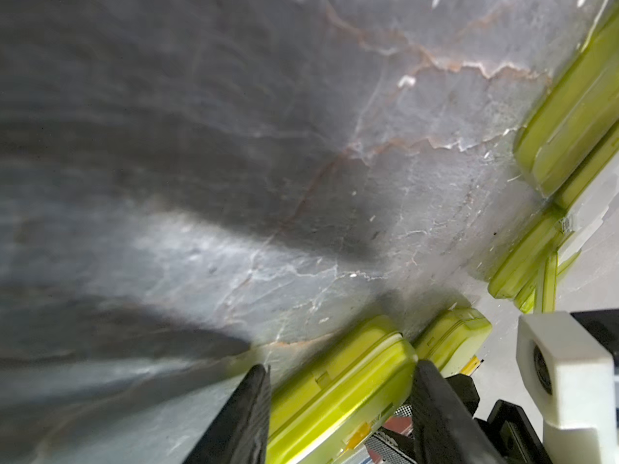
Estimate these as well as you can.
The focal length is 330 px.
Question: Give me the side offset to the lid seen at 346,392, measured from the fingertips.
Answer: right 2 millimeters

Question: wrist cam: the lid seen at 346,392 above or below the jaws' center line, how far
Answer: down 17 millimeters

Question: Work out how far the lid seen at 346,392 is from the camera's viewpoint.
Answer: 111 millimeters

